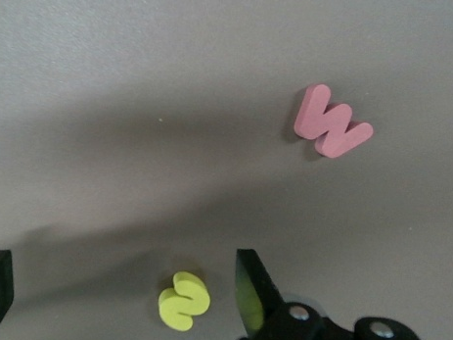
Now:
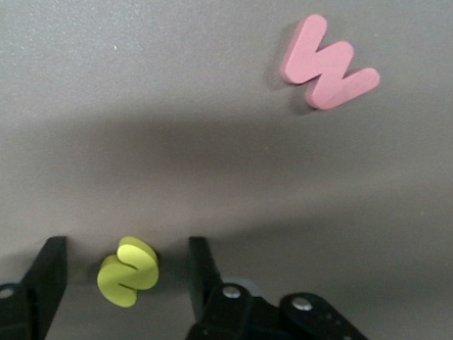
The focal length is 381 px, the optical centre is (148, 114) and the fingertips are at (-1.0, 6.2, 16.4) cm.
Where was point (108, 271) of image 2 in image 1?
[167, 303]
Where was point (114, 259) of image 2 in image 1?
[172, 291]
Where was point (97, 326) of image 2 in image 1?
out of view
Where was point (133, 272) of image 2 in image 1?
[189, 302]
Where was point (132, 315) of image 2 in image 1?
[188, 337]
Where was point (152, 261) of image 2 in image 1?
[204, 292]
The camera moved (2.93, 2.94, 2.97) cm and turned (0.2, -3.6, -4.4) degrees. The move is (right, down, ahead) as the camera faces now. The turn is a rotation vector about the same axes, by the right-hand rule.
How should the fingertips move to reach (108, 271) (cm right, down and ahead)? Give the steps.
In image 1: (167, 303)
Lens distortion: small
With the camera's turn undone = (167, 303) rotated by (-0.2, 3.6, 4.4) degrees = (176, 307)
Shift in x = 176 - 108 = 68 px
Pixels from centre = 176 - 148 = 28 px
Depth = (focal length * move right - pixels from centre * move ahead) / shift = (381 * 2.93 - 28 * 2.97) / 68 = (1116.33 - 83.16) / 68 = 1033.17 / 68 = 15.2 cm
Right of the camera = (x - centre x) * depth / focal length = (108 - 148) * 15.2 / 381 = -1.6 cm
Down from the camera = (y - centre y) * depth / focal length = (271 - 114) * 15.2 / 381 = 6.3 cm
Offset = (right, down, depth) - fingertips = (-1.6, 6.3, 15.2) - (-1.0, 6.2, 16.4) = (-0.6, 0.1, -1.2) cm
Is that point where the fingertips would close? yes
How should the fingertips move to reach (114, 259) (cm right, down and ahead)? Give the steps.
In image 1: (172, 291)
Lens distortion: small
With the camera's turn undone = (172, 291) rotated by (-0.2, 3.6, 4.4) degrees = (182, 296)
Shift in x = 182 - 114 = 68 px
Pixels from centre = 182 - 148 = 34 px
Depth = (focal length * move right - pixels from centre * move ahead) / shift = (381 * 2.93 - 34 * 2.97) / 68 = (1116.33 - 100.98) / 68 = 1015.35 / 68 = 14.9 cm
Right of the camera = (x - centre x) * depth / focal length = (114 - 148) * 14.9 / 381 = -1.3 cm
Down from the camera = (y - centre y) * depth / focal length = (259 - 114) * 14.9 / 381 = 5.7 cm
Offset = (right, down, depth) - fingertips = (-1.3, 5.7, 14.9) - (-1.0, 6.2, 16.4) = (-0.3, -0.5, -1.5) cm
Is that point where the fingertips would close? yes
